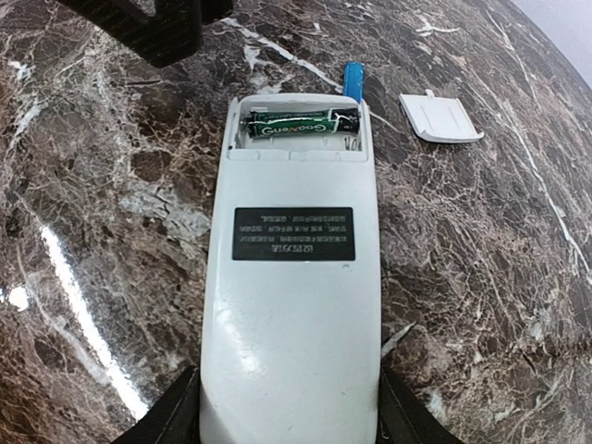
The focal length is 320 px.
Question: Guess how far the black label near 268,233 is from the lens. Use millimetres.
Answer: 96 mm.

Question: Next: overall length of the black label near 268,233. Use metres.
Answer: 0.04 m.

